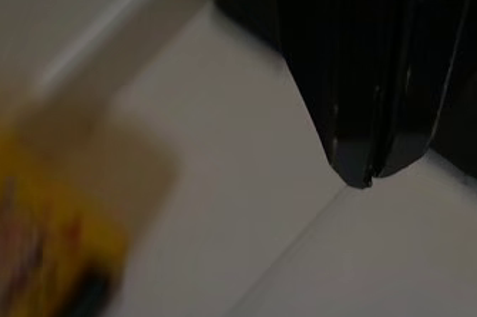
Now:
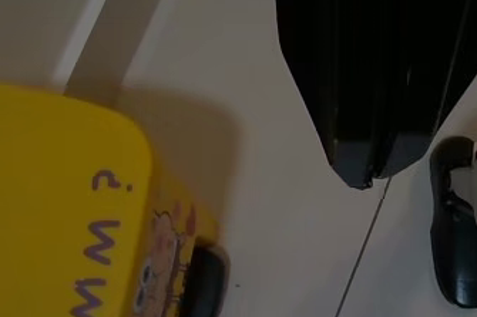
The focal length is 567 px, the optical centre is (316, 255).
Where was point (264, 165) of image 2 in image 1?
[186, 210]
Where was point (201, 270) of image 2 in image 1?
[88, 280]
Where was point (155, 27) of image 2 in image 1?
[147, 74]
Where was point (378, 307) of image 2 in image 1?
out of view
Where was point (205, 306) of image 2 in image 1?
[81, 312]
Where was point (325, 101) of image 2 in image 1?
on the gripper
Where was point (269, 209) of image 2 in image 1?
[177, 249]
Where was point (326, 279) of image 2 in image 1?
out of view
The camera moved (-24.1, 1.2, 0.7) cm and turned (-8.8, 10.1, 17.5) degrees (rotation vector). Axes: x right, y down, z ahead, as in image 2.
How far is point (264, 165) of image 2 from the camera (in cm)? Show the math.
Match in image 1: (186, 210)
Lens distortion: small
With the camera's turn undone = (186, 210) rotated by (8.8, -10.1, -17.5) degrees = (51, 177)
Shift in x = 51 - 264 = -213 px
Pixels from centre = 51 - 316 = -265 px
Depth = (focal length × move right - pixels from centre × move ahead) / shift = (567 × (-24.1) - (-265) × 0.7) / (-213) = (-13664.7 - (-185.5)) / (-213) = -13479.2 / (-213) = 63.3 cm
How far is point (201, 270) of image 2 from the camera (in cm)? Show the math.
Match in image 1: (88, 280)
Lens distortion: small
With the camera's turn undone = (88, 280) rotated by (8.8, -10.1, -17.5) degrees = (-29, 282)
Shift in x = -29 - 201 = -230 px
Pixels from centre = -29 - 316 = -345 px
Depth = (focal length × move right - pixels from centre × move ahead) / shift = (567 × (-24.1) - (-345) × 0.7) / (-230) = (-13664.7 - (-241.5)) / (-230) = -13423.2 / (-230) = 58.4 cm
